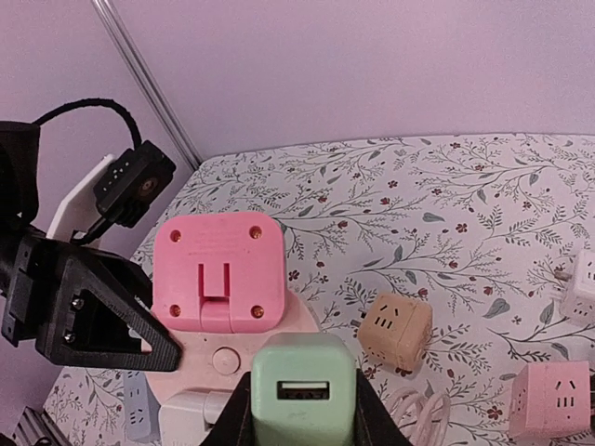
Along the viewing direction, how far away is the spot at <446, 98> in centimeters? Answer in JSON.
Answer: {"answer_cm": 48}
Along the viewing direction, how far away is the spot at <458, 411> in centimeters? Answer in JSON.
Answer: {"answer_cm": 23}
Along the viewing direction, how far away is the spot at <524, 20> in centimeters? Answer in JSON.
Answer: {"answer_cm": 33}
Along the viewing direction, how far away is the spot at <470, 164> in centimeters? Answer in JSON.
Answer: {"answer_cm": 45}
